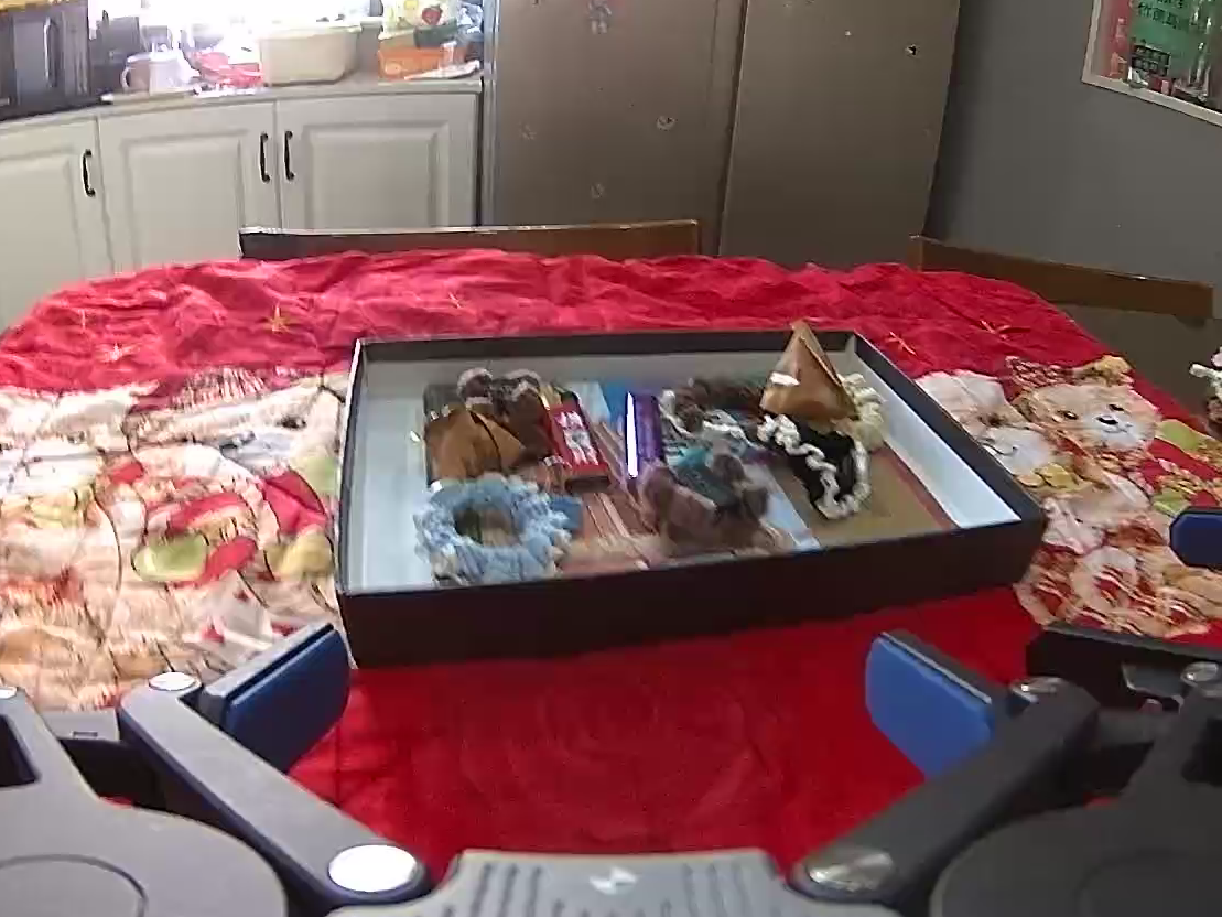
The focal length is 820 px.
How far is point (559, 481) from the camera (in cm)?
41.1
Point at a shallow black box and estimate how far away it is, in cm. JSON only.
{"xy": [401, 617], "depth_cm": 29.0}
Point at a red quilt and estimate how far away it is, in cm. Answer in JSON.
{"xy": [725, 742], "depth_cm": 28.5}
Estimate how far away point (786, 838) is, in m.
0.25
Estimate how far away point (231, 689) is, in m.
0.10
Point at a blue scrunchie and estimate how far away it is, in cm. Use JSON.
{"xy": [456, 558], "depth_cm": 32.6}
